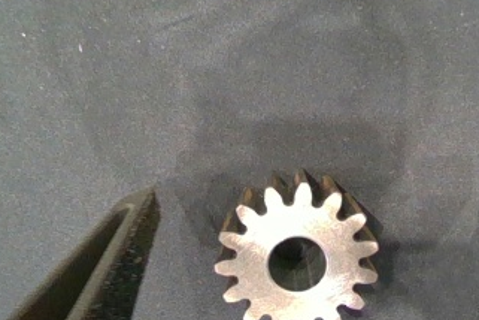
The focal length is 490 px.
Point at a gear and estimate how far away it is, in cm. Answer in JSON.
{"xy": [296, 260], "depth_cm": 13.5}
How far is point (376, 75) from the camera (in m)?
0.137
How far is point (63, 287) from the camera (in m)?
0.090
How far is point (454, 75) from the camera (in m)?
0.138
